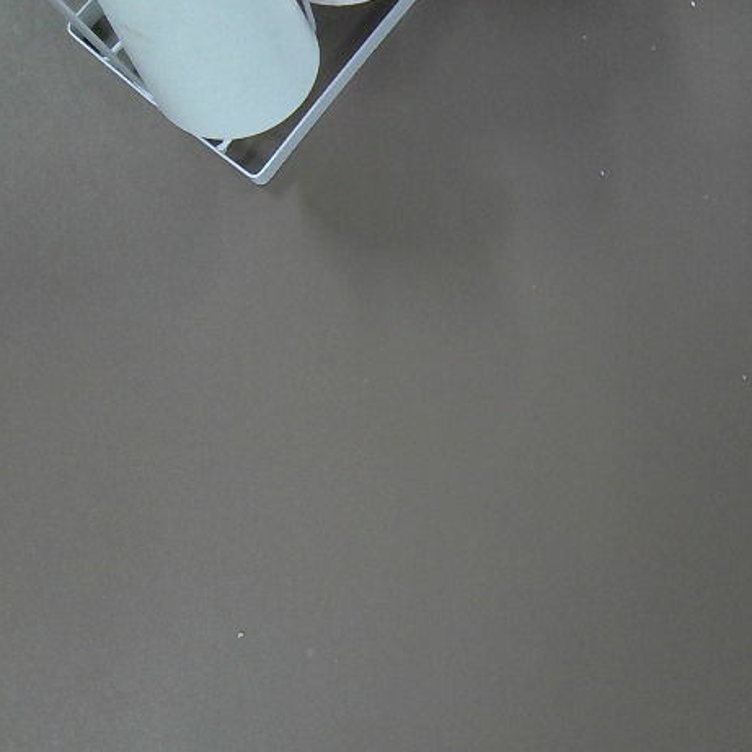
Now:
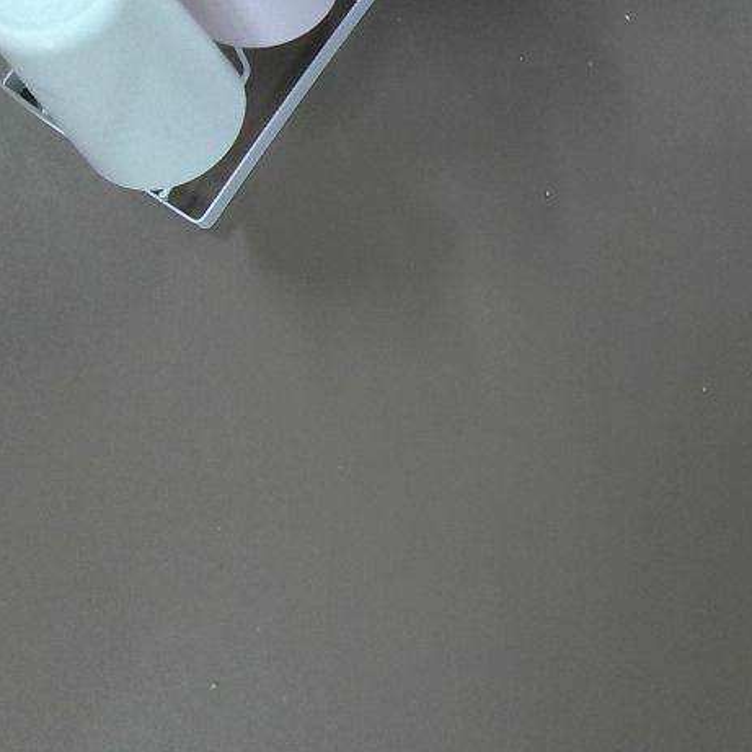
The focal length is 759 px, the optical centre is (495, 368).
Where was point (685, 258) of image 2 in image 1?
[735, 246]
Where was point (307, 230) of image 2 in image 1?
[361, 193]
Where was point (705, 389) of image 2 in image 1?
[745, 377]
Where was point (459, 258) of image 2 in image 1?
[510, 231]
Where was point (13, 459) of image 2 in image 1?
[56, 399]
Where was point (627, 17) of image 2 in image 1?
[692, 3]
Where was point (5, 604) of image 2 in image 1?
[39, 542]
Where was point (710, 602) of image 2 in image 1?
[735, 588]
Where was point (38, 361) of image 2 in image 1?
[86, 304]
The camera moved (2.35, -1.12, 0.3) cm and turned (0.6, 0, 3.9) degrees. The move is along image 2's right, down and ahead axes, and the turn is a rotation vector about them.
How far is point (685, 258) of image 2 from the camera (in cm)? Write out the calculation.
In image 1: (735, 246)
Lens distortion: small
Without the rotation = (735, 246) rotated by (-0.6, 0, -3.9) degrees = (726, 238)
Disparity in x = 726 - 685 = 41 px
Pixels from centre = 726 - 495 = 231 px
Depth = (focal length * move right - pixels from centre * move ahead) / disparity = (759 * 2.35 - 231 * 0.3) / 41 = (1783.65 - 69.3) / 41 = 1714.35 / 41 = 41.8 cm
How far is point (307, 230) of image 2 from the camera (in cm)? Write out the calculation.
In image 1: (361, 193)
Lens distortion: small
Without the rotation = (361, 193) rotated by (-0.6, 0, -3.9) degrees = (350, 211)
Disparity in x = 350 - 307 = 43 px
Pixels from centre = 350 - 495 = -145 px
Depth = (focal length * move right - pixels from centre * move ahead) / disparity = (759 * 2.35 - (-145) * 0.3) / 43 = (1783.65 - (-43.5)) / 43 = 1827.15 / 43 = 42.5 cm
